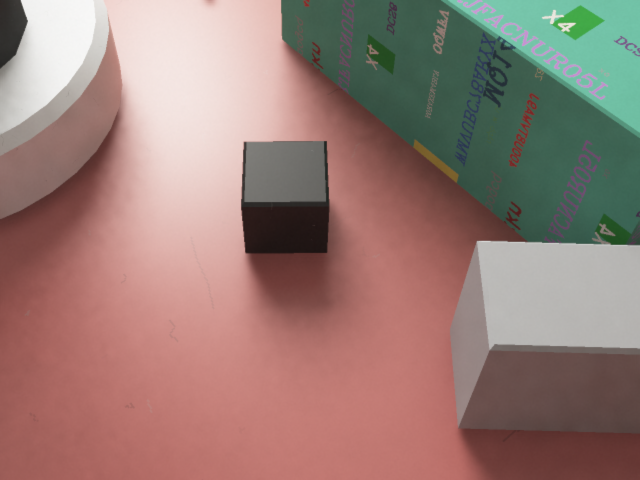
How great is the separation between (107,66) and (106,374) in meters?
0.11

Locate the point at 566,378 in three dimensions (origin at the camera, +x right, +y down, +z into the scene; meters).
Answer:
(0.064, 0.036, 0.208)

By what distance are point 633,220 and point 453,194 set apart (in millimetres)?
72

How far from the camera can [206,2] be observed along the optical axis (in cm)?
34.9

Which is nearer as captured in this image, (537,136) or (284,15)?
(537,136)

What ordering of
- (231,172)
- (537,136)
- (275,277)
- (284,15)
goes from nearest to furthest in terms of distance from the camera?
1. (537,136)
2. (275,277)
3. (231,172)
4. (284,15)

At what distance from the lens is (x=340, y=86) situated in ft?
1.04

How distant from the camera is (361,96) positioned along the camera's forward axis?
31.0 centimetres

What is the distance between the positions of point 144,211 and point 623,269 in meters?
0.16

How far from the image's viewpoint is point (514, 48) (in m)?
0.23

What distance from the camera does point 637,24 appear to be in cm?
24.0

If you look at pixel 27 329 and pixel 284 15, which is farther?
pixel 284 15

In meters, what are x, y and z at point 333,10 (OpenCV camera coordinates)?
(0.005, -0.084, 0.294)

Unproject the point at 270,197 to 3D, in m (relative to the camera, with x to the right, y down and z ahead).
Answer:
(-0.015, -0.013, 0.251)

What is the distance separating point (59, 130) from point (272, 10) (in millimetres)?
120

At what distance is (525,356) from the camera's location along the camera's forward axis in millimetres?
199

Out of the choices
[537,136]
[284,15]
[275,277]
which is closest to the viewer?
[537,136]

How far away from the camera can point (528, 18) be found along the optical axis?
241 millimetres

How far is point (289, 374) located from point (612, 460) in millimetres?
97

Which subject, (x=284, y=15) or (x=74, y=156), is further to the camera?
(x=284, y=15)

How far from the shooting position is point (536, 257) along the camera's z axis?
21.2cm

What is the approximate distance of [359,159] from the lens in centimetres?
29.8

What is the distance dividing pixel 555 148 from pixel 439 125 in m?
0.05
